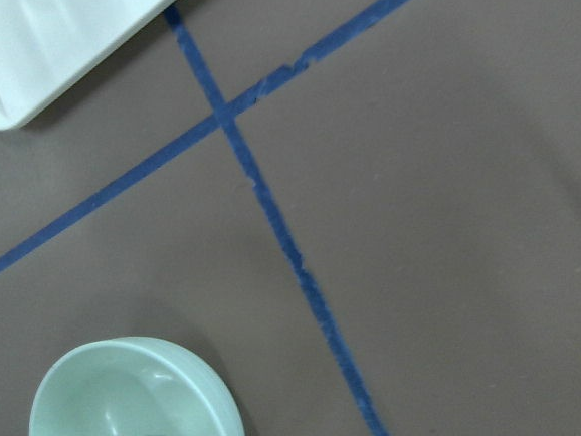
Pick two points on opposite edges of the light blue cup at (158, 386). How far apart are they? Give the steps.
Actual span: about 10.9 cm
Edges: (39, 386), (225, 386)
Apparent span = 225 - 39 = 186 px
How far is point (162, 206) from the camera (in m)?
0.304
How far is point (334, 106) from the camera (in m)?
0.262
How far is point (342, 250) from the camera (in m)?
0.264
